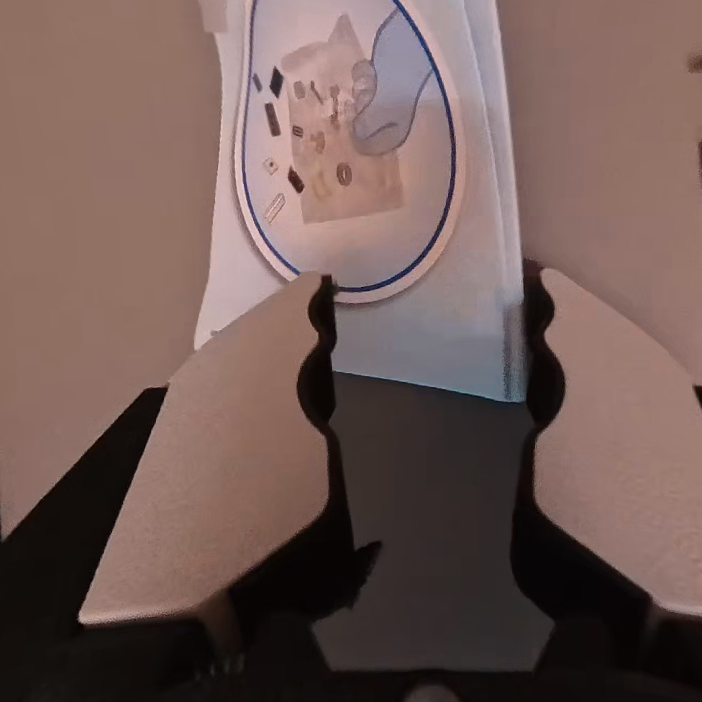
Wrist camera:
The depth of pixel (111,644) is 6.5 cm.
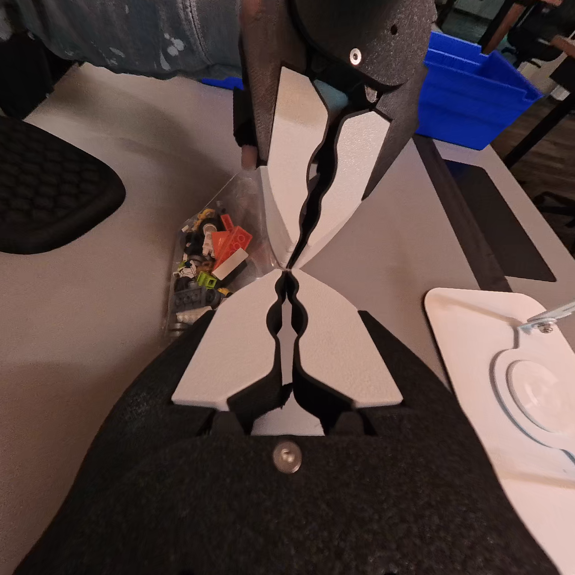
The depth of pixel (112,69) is 24.7 cm.
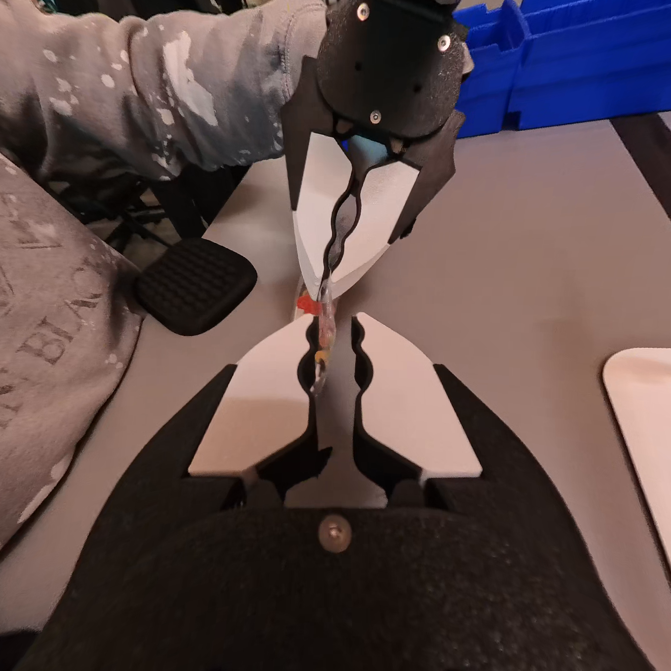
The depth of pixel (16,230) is 24.9 cm.
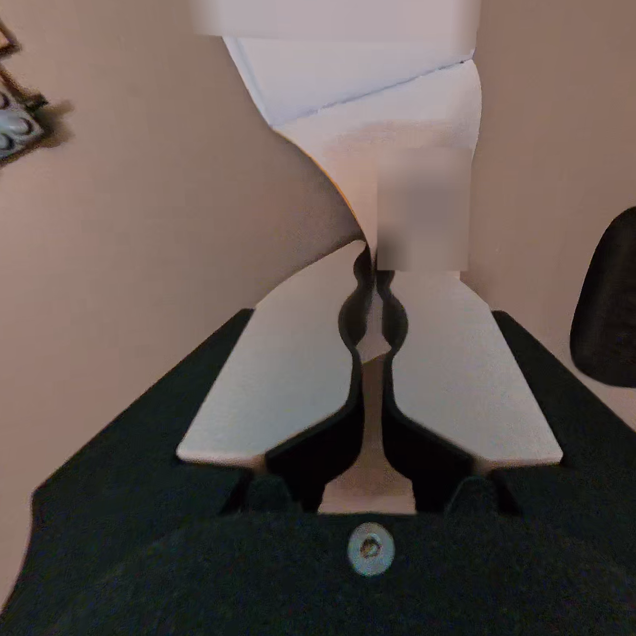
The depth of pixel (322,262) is 11.1 cm.
